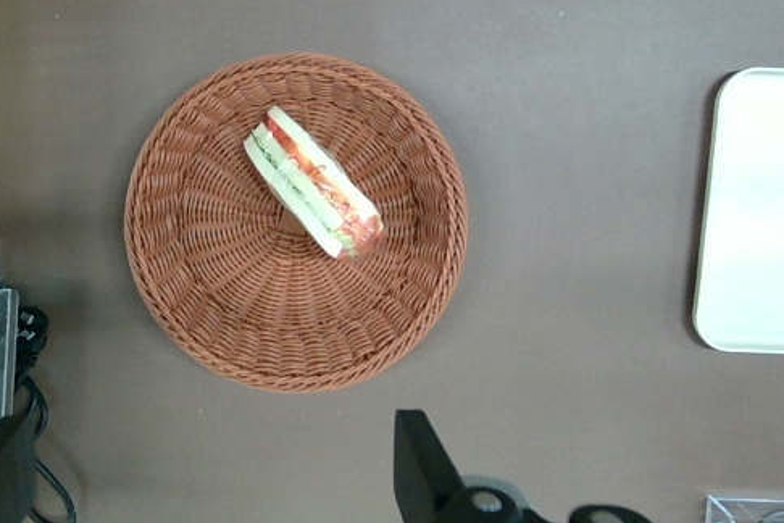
Query: What does the round reddish-brown wicker basket at (220, 292) measure across?
Result: 29.1 centimetres.
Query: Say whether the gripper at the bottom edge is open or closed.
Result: Unclear, it's only partly visible
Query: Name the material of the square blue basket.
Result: The basket is round and brown, made of wicker
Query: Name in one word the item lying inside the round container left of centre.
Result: Sandwich
